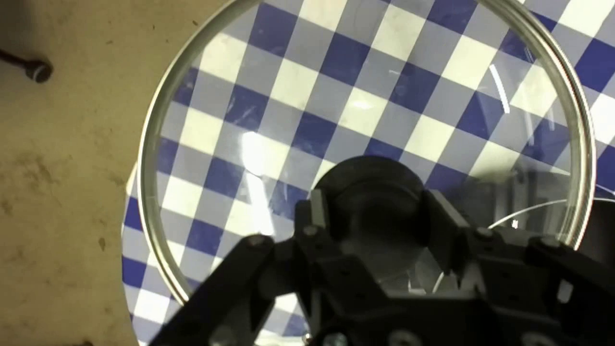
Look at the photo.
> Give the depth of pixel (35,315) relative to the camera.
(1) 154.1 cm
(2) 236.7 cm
(1)
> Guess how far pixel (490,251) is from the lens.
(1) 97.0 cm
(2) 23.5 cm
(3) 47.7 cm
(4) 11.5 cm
(4)
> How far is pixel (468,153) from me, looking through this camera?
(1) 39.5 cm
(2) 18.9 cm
(1)
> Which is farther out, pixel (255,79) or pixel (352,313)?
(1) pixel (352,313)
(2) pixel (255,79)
(2)
